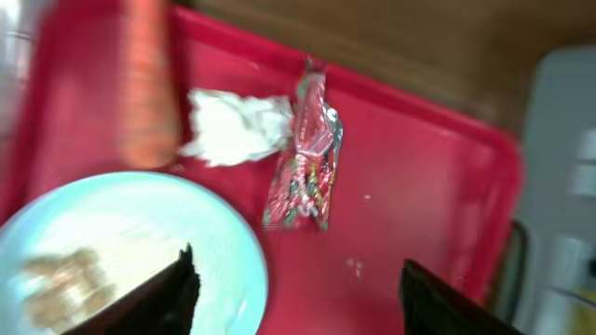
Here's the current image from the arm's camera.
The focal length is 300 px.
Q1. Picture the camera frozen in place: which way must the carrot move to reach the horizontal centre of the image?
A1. right

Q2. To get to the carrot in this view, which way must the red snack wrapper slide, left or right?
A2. left

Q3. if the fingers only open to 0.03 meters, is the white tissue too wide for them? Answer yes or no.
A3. Yes.

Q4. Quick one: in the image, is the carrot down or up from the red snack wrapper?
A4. up

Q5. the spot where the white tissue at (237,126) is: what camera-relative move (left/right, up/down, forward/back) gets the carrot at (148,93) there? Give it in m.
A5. right 0.051; down 0.018; forward 0.018

